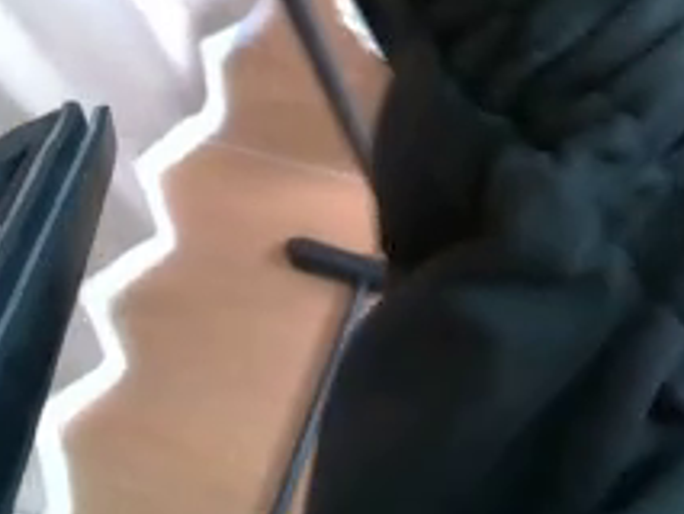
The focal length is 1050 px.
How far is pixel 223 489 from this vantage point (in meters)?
1.414

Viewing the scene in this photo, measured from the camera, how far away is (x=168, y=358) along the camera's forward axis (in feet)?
4.938

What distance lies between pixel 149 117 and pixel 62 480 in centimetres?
51.4

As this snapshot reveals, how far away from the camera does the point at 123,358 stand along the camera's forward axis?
1.524 metres

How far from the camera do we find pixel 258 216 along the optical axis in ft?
5.074

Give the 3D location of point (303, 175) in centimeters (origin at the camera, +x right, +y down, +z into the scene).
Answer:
(-5.6, -12.4, 155.1)

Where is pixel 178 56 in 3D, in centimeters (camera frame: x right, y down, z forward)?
(-23.7, -29.4, 151.8)

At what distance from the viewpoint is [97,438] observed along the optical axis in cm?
148.9

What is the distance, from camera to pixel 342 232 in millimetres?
1502

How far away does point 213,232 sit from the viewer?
5.110ft

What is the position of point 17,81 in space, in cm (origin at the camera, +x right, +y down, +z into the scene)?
(-37.3, -20.4, 121.9)

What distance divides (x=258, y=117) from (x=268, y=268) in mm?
251

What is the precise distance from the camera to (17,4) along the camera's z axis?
117.9cm

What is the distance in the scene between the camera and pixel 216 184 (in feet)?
5.198
